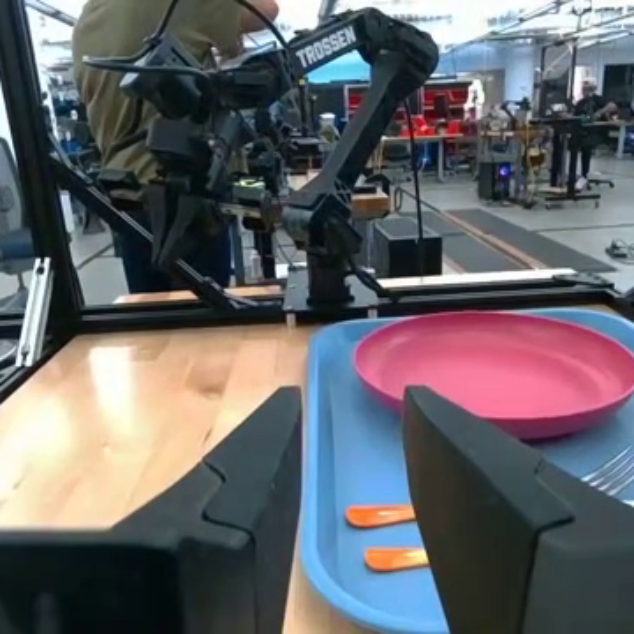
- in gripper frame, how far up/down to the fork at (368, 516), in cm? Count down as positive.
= 18.8
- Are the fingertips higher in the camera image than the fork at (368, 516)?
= Yes.
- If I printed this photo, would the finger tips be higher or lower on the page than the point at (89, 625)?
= Higher.
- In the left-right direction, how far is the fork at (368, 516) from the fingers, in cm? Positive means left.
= -2.7
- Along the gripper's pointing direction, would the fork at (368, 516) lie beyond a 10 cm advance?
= Yes.
